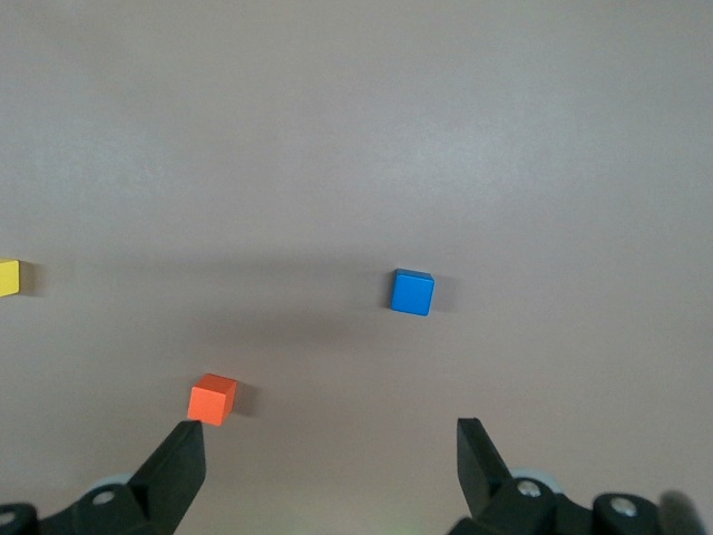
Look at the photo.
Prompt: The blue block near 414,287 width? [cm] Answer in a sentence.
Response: The blue block near 414,287 is roughly 4.9 cm across.

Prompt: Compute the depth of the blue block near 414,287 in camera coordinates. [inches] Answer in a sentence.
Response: The blue block near 414,287 lies at roughly 22.2 in from the camera.

